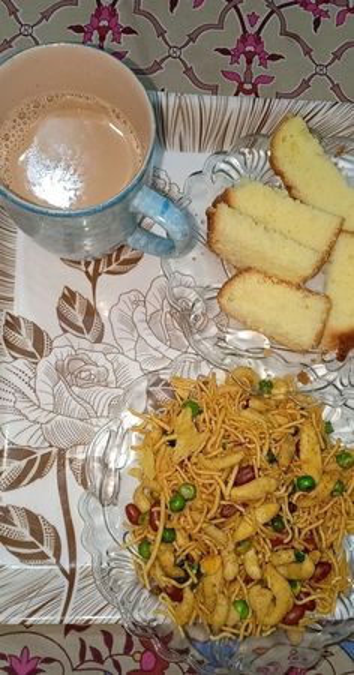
how wide would u say the mug handle seen at [167, 221] is
Use cm. No need to be exact.
Answer: 3 centimeters
longest dimension the pound cake slice seen at [285, 215]
A. 4 centimeters
B. 7 centimeters
Answer: B
How long is the cake slice seen at [258, 246] physically?
A. 2 centimeters
B. 1 centimeter
C. 7 centimeters
D. 3 centimeters
Answer: C
